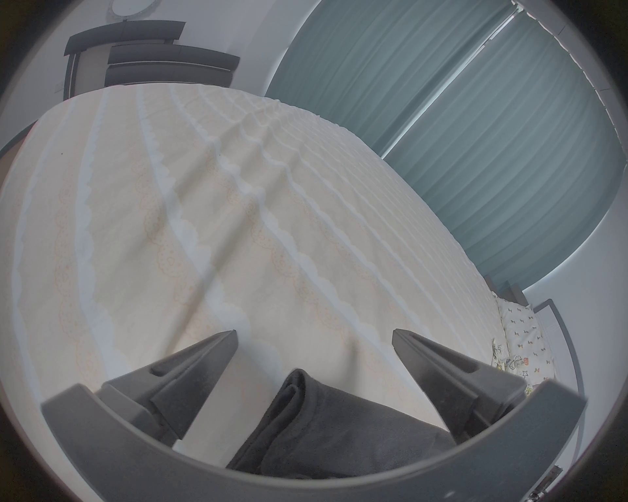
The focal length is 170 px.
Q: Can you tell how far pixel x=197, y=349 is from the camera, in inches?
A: 2.4
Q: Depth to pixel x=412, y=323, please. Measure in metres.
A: 0.183
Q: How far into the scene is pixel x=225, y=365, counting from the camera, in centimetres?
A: 7.3
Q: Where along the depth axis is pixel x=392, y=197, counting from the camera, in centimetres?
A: 47.1
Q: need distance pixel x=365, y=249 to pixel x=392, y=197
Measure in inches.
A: 13.7
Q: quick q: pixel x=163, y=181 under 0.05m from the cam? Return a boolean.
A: False
